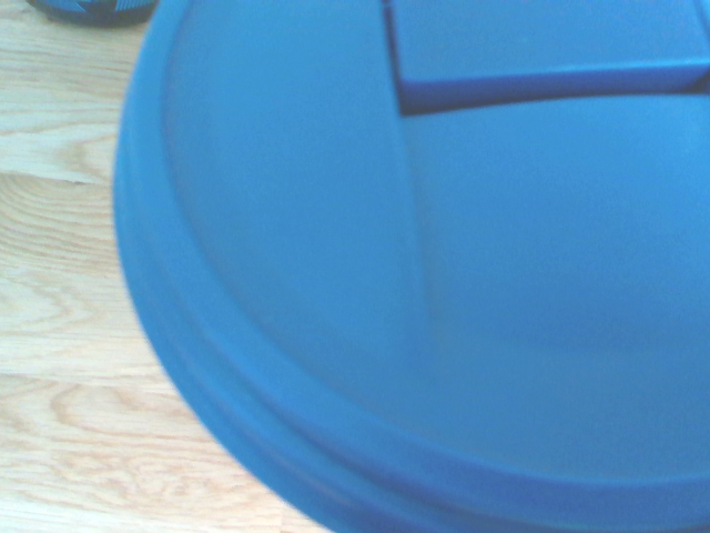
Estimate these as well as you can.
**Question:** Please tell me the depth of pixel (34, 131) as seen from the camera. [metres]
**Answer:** Approx. 0.349 m

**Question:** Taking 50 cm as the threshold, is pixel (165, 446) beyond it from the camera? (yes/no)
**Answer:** No

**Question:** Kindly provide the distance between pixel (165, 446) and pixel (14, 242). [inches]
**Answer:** Approx. 4.9 in

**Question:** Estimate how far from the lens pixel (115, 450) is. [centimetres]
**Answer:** Approx. 28.1 cm

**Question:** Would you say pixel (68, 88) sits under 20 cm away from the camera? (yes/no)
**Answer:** No

